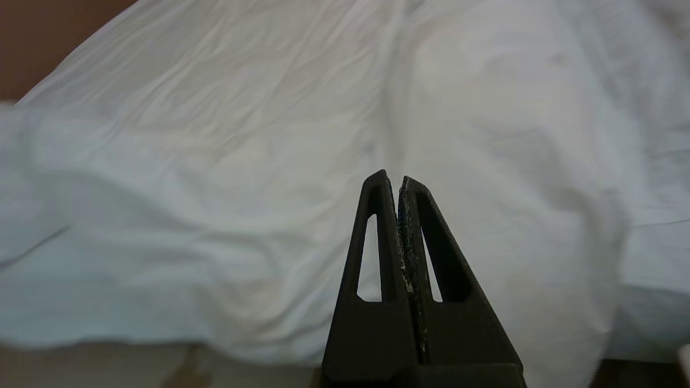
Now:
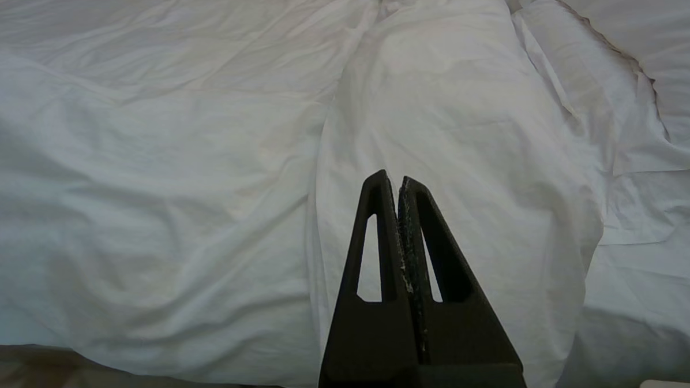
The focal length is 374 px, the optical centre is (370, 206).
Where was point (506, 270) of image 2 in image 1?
[544, 267]
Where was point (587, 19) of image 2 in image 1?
out of view
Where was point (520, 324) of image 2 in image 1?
[561, 309]
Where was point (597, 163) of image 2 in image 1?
[637, 142]
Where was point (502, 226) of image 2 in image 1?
[537, 230]
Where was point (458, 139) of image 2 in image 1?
[492, 154]
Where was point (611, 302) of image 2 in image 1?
[651, 278]
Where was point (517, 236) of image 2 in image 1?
[552, 237]
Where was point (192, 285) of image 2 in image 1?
[294, 298]
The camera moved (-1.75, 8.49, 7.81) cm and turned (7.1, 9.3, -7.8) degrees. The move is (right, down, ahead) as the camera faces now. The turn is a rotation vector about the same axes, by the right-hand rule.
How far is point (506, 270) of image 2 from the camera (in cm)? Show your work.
In image 1: (544, 267)
Lens distortion: small
Corrected for the turn = (544, 267) rotated by (-7.1, -9.3, 7.8) degrees = (467, 329)
Shift in y = 329 - 270 = 59 px
Pixels from centre = 329 - 206 = 123 px
Depth = (focal length × move down - pixels from centre × move ahead) / shift = (374 × 8.49 - 123 × 7.81) / 59 = (3175.26 - 960.63) / 59 = 2214.63 / 59 = 37.5 cm
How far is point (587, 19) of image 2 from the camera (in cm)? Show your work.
In image 1: out of view, so can't triangulate
Depth by eye ≈ 74.9 cm
